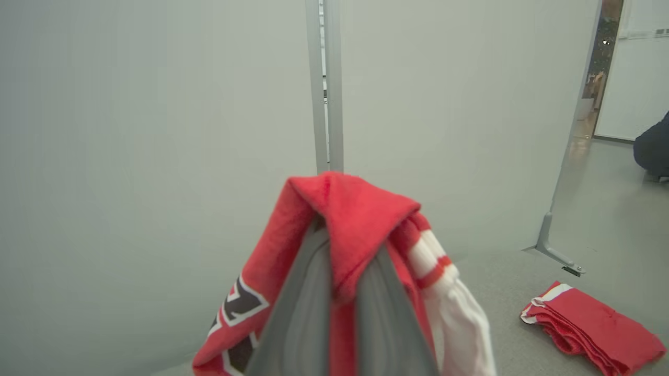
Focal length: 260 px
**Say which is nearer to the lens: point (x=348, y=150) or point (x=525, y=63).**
Point (x=348, y=150)

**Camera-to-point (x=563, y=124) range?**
0.935 meters

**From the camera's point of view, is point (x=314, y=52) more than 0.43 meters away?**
Yes

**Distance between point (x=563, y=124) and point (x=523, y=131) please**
0.194 meters

